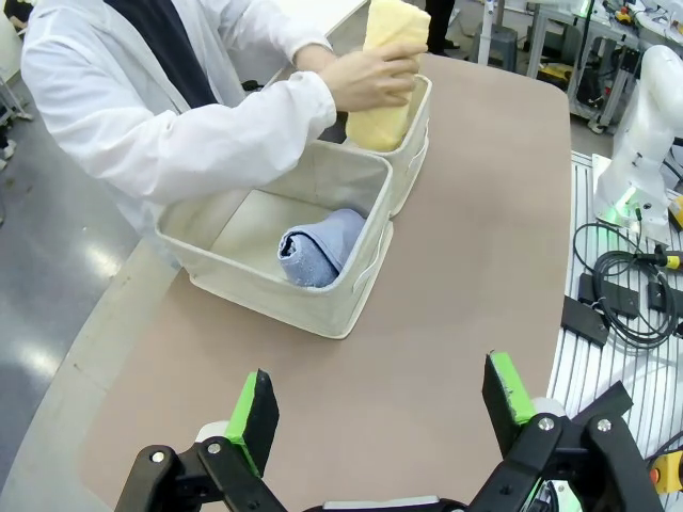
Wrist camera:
Are the camera and the surface at [344, 357] separated by more than 35 centimeters? True or false? true
The surface at [219, 321] or the surface at [337, 229], farther from camera? The surface at [219, 321] is further away.
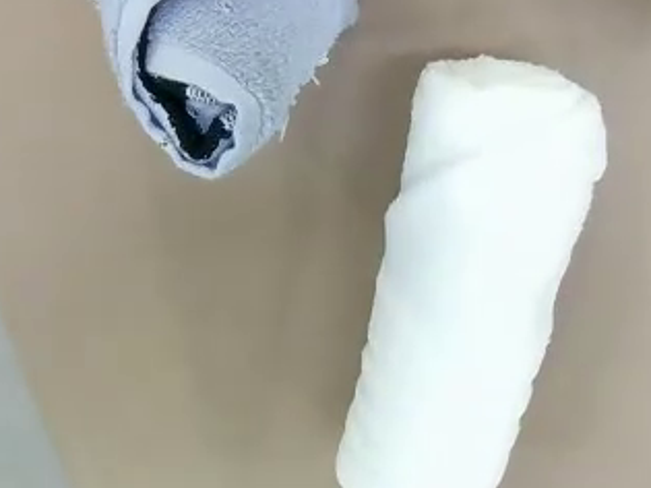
Are the camera and the surface at [199, 333] separated by more than 20 centimeters? True or false? true
The surface at [100, 199] or the surface at [530, 154], farther from camera? The surface at [100, 199] is further away.
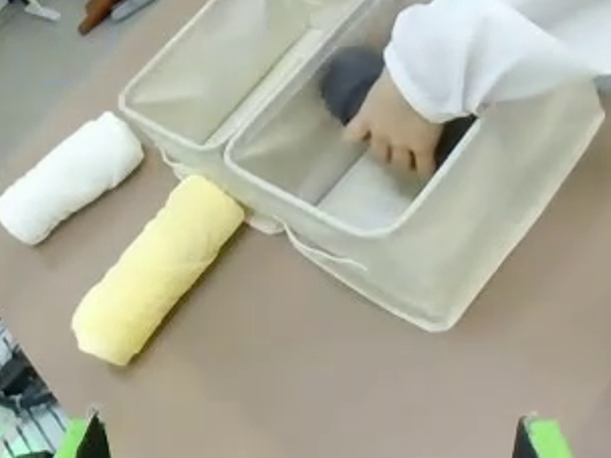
Are the camera and the surface at [226, 422] separated by more than 120 centimeters? True or false? false
The surface at [251, 212] or the surface at [424, 402], farther from camera? The surface at [251, 212] is further away.
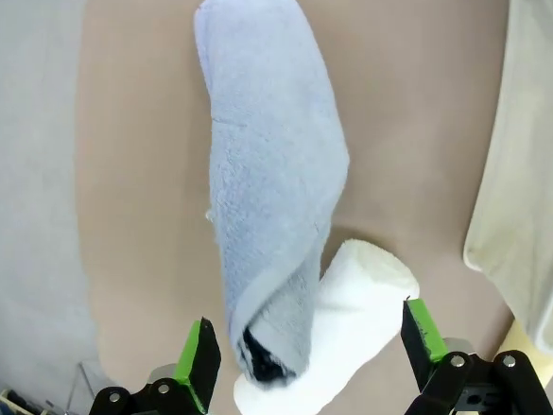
Are the camera and the surface at [472, 257] separated by more than 20 centimeters? True or false? true
The surface at [437, 301] or the surface at [215, 1], farther from camera? The surface at [437, 301] is further away.
